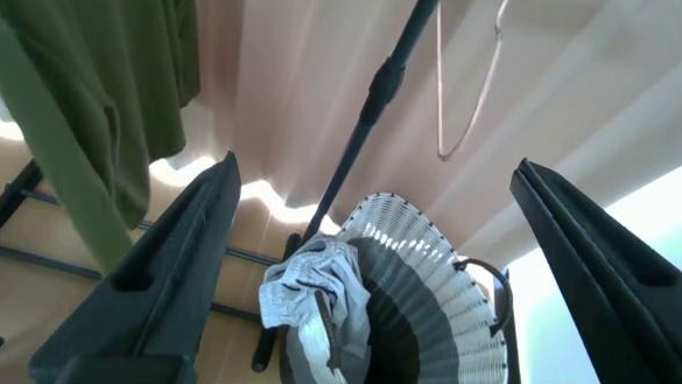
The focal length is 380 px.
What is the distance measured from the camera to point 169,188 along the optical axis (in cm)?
97.2

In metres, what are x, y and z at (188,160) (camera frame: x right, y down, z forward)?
(-0.402, -0.083, 1.009)

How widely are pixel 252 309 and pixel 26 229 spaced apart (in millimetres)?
514

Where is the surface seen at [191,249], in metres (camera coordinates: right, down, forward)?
(-0.044, 0.017, 0.114)

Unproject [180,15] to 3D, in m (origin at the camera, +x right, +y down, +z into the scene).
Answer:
(-0.259, -0.285, 0.611)

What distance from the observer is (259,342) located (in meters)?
0.874

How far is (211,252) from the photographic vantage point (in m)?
0.125

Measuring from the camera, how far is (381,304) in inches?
35.13

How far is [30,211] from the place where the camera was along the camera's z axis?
837mm

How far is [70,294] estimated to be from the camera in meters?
0.801

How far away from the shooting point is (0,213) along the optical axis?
2.679ft

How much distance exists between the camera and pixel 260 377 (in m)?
0.861

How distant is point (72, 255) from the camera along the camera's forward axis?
831 mm
